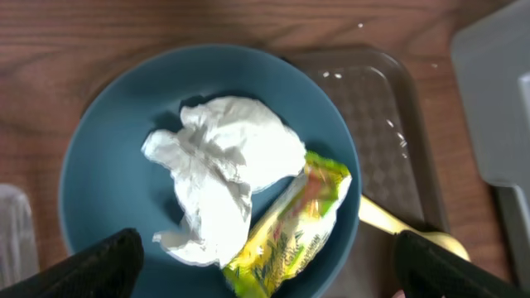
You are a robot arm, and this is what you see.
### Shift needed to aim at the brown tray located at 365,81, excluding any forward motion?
Right by 10.1cm, up by 1.4cm

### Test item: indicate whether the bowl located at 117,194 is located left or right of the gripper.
Left

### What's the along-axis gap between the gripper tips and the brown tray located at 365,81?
20.5cm

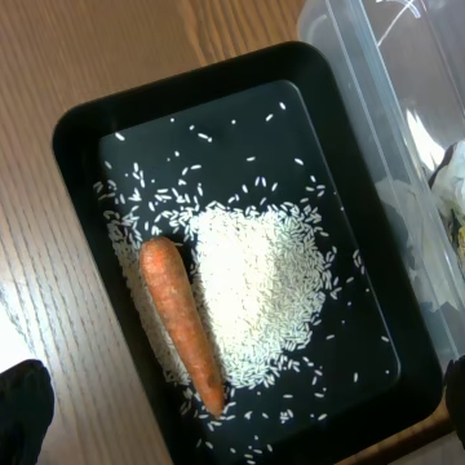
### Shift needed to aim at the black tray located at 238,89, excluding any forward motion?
Left by 0.5cm, up by 3.1cm

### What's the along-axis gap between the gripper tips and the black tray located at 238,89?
25.0cm

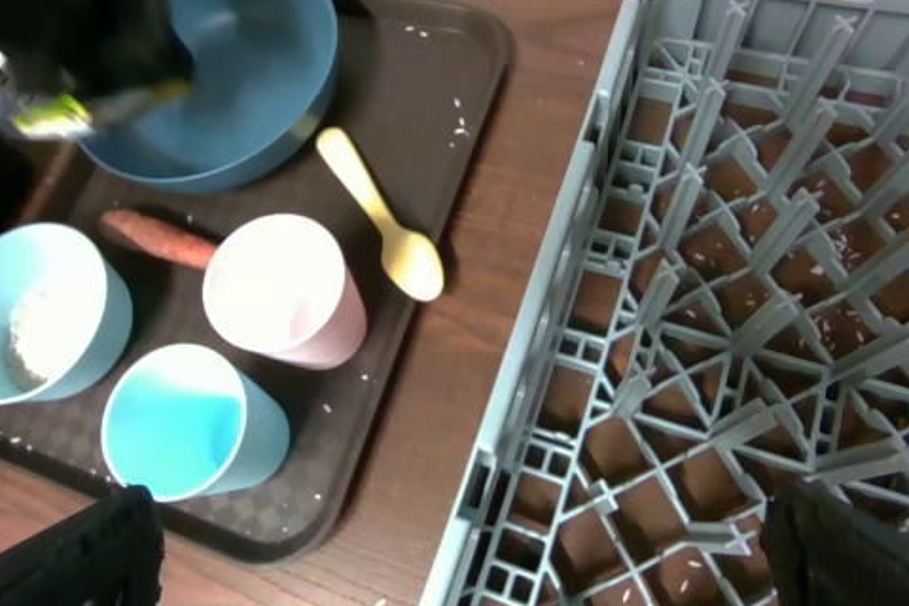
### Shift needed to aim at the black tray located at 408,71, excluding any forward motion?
Left by 3.5cm, up by 4.4cm

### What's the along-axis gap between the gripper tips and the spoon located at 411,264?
28.8cm

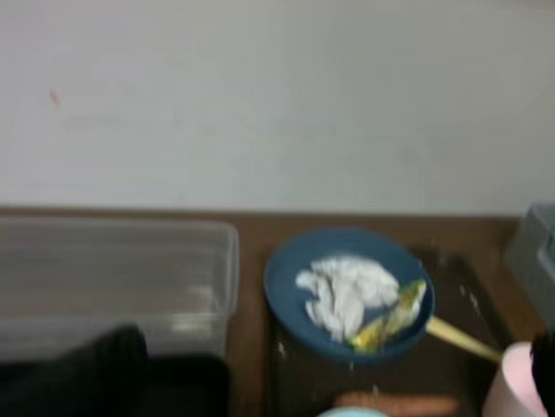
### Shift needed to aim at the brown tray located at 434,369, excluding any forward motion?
Right by 10.7cm, down by 30.1cm

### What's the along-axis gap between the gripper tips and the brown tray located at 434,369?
26.6cm

